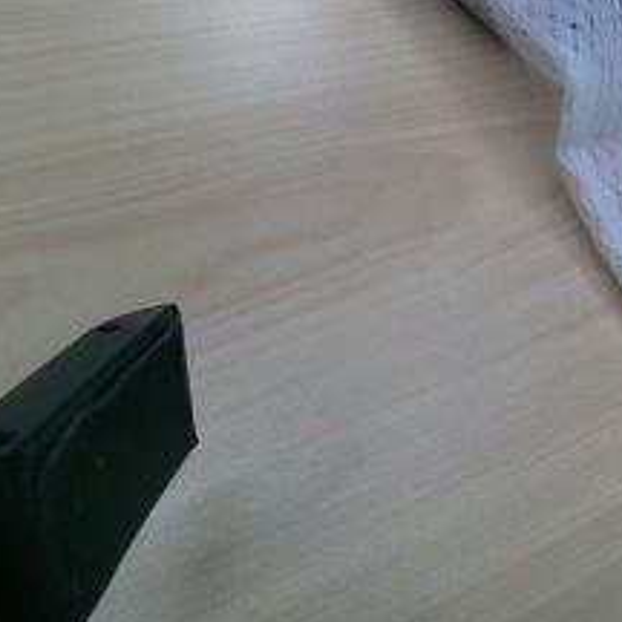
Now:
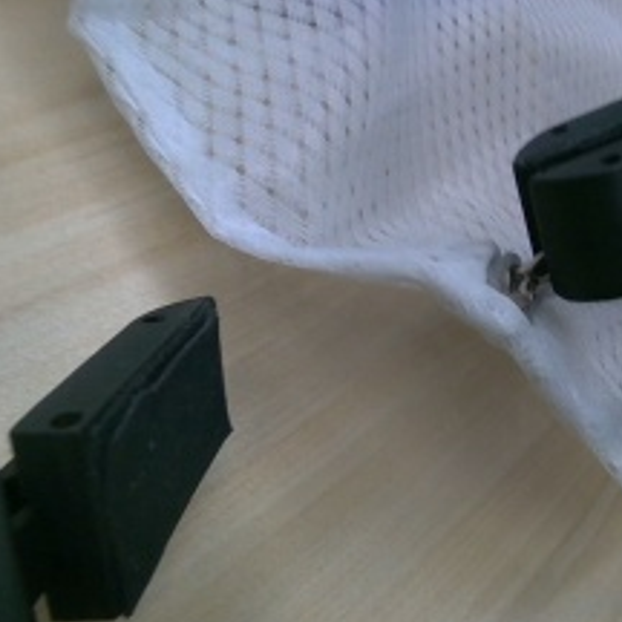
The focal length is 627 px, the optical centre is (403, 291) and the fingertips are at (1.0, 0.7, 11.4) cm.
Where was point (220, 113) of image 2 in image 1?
out of view
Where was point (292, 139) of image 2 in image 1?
out of view
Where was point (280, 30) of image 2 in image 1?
out of view
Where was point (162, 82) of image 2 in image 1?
[609, 193]
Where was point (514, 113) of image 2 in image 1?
out of view
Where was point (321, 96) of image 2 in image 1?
out of view
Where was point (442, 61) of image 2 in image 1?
out of view
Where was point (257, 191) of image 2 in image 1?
out of view
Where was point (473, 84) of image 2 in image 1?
out of view
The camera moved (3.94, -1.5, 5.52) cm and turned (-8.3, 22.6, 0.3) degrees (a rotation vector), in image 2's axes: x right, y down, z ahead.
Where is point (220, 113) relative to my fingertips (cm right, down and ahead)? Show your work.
In image 1: out of view, so can't triangulate
Depth by eye ~ 14.1 cm
Right of the camera = (x - centre x) * depth / focal length = (220 - 403) * 14.1 / 627 = -4.1 cm
Down from the camera = (y - centre y) * depth / focal length = (113 - 291) * 14.1 / 627 = -4.0 cm
Offset = (right, down, depth) - fingertips = (-4.1, -4.0, 14.1) - (1.0, 0.7, 11.4) = (-5.1, -4.7, 2.7) cm
Between the fingers? no
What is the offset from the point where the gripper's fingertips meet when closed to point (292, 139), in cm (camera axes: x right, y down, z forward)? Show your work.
In image 1: out of view, so can't triangulate
Depth by eye ~ 14.9 cm
Right of the camera = (x - centre x) * depth / focal length = (292 - 403) * 14.9 / 627 = -2.6 cm
Down from the camera = (y - centre y) * depth / focal length = (139 - 291) * 14.9 / 627 = -3.6 cm
Offset = (right, down, depth) - fingertips = (-2.6, -3.6, 14.9) - (1.0, 0.7, 11.4) = (-3.6, -4.3, 3.5) cm
Between the fingers? no
